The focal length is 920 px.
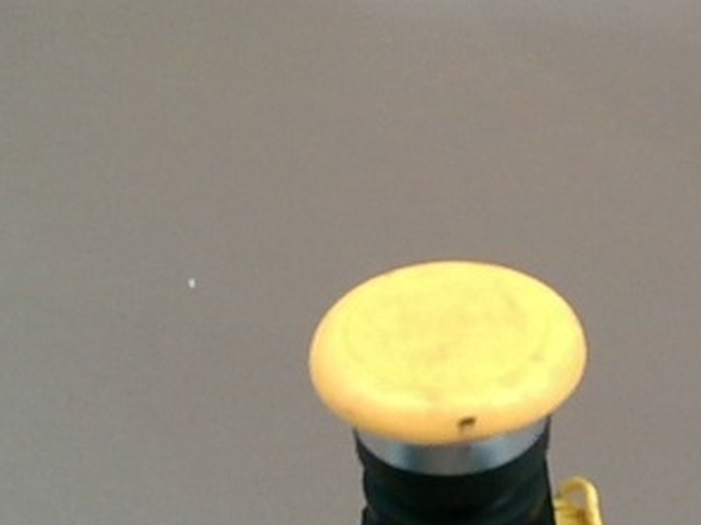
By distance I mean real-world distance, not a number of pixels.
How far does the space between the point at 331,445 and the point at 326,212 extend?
0.321 feet

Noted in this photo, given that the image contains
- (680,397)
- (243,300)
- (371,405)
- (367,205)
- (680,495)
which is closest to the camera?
(371,405)

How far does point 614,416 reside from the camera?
0.887ft

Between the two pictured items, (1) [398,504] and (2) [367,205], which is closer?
(1) [398,504]

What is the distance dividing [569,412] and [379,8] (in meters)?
0.232

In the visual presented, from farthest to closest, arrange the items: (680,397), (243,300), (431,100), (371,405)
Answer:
(431,100) > (243,300) > (680,397) > (371,405)

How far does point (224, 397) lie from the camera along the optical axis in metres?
0.285

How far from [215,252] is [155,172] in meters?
0.050

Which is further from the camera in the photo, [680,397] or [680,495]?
[680,397]

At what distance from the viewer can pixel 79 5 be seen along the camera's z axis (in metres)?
0.437

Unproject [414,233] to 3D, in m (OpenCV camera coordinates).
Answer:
(0.023, -0.010, 0.328)

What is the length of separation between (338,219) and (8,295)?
109mm

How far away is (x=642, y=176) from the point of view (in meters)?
0.344

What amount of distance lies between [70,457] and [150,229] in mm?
92

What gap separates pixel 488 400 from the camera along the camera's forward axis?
114 millimetres

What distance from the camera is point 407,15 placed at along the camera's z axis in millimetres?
425

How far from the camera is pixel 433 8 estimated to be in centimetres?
42.9

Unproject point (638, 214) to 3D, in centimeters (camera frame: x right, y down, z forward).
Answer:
(10.6, -1.8, 33.0)

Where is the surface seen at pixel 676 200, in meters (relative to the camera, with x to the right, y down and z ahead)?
(0.122, -0.024, 0.334)

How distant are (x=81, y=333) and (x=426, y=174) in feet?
0.434

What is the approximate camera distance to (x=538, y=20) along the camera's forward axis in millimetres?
421

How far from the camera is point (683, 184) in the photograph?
34.0 centimetres

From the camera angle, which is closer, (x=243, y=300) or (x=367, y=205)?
(x=243, y=300)
